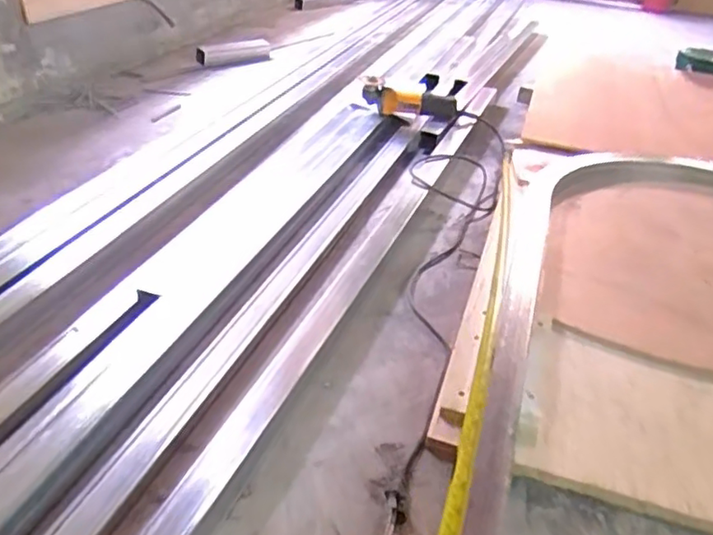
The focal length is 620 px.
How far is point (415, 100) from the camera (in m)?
1.62
